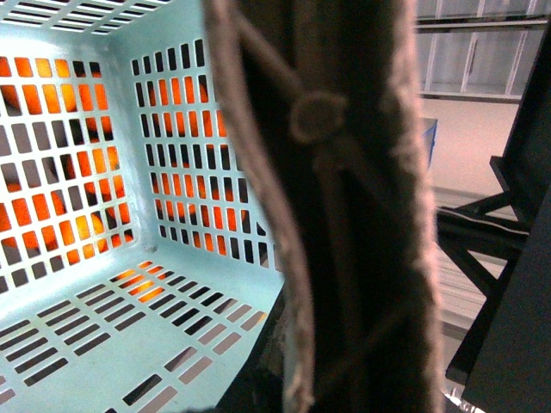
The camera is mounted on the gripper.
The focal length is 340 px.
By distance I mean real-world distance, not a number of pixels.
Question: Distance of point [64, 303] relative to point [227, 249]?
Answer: Approx. 13.9 centimeters

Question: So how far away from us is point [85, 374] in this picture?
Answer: Approx. 21.6 centimeters

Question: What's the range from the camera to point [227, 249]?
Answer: Approx. 29.1 centimeters

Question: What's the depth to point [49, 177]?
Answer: Approx. 26.4 centimeters

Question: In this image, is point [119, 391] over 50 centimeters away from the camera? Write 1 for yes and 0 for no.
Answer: 0

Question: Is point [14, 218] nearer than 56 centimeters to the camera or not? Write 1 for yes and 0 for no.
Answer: 1

